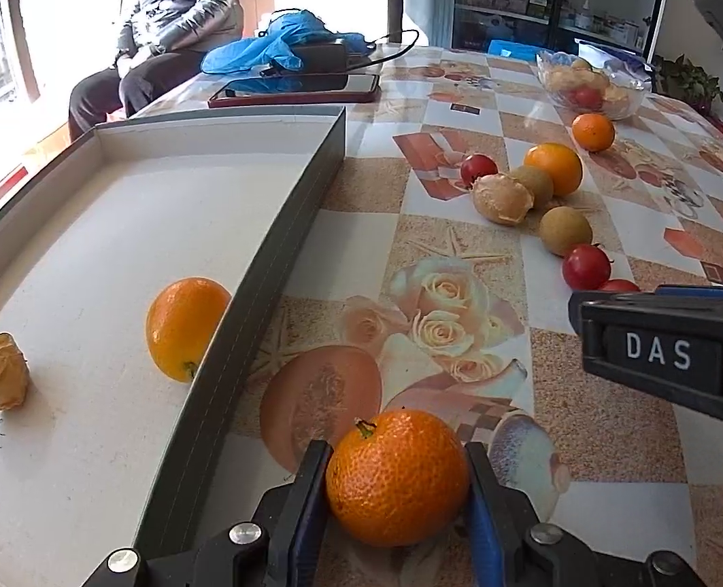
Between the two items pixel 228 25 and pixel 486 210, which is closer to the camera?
pixel 486 210

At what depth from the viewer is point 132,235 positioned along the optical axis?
0.210 meters

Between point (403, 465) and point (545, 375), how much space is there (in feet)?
0.266

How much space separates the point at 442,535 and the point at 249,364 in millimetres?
88

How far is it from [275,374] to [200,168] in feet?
0.592

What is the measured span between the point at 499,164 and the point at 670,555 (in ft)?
0.829

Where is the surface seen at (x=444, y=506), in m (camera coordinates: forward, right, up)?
(0.087, 0.019, -0.050)

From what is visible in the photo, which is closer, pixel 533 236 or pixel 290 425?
pixel 290 425

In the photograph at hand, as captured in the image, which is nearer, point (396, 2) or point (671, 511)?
point (671, 511)

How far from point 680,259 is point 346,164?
21.6cm

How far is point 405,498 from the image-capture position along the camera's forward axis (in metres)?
0.085

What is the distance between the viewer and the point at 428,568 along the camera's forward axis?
3.79 inches

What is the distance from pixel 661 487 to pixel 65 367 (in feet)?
0.787

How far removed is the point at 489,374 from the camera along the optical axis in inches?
5.65

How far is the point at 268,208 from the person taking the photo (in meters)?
0.220

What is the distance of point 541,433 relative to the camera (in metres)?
0.126

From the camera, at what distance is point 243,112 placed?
0.255 meters

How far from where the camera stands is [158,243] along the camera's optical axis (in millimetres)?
202

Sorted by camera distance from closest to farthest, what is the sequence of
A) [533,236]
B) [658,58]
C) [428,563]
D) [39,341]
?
[428,563] → [39,341] → [533,236] → [658,58]

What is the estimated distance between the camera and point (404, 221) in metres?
0.211

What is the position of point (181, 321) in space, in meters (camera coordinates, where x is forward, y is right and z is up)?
(0.124, -0.057, -0.008)

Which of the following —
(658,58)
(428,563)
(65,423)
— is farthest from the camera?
(658,58)

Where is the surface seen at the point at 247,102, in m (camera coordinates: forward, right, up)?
(0.356, -0.108, 0.182)
